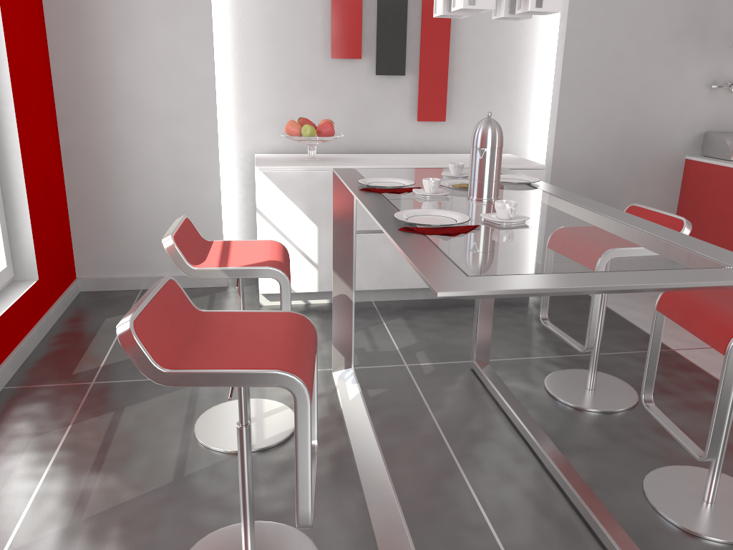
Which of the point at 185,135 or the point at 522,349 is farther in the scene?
the point at 185,135

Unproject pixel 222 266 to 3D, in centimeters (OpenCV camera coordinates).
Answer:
(-51, -3, 224)

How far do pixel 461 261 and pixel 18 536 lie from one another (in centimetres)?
165

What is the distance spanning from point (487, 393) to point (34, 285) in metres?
2.43

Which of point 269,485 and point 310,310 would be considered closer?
point 269,485

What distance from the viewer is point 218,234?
4.25 meters

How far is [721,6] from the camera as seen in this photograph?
14.3 ft

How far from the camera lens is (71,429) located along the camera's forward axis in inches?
101

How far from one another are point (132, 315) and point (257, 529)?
93 cm

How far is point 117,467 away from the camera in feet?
7.66

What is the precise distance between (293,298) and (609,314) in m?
1.98

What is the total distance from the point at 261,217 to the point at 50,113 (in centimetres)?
138

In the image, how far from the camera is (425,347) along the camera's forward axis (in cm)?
342

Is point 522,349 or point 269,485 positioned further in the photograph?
point 522,349

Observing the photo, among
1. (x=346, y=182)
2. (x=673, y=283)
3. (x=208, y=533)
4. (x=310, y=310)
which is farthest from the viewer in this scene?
(x=310, y=310)

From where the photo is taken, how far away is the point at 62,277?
3.88m

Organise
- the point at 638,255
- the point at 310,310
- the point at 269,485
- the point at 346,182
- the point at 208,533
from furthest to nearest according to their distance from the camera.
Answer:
the point at 310,310 → the point at 346,182 → the point at 269,485 → the point at 208,533 → the point at 638,255

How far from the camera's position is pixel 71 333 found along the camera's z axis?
3519mm

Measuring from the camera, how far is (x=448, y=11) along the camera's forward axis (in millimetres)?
1970

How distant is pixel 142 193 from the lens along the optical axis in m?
4.08

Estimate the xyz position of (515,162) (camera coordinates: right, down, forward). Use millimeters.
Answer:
(951, -717, 4063)

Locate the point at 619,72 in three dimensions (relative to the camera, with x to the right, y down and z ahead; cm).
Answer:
(174, -139, 437)

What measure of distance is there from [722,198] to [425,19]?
7.66 ft
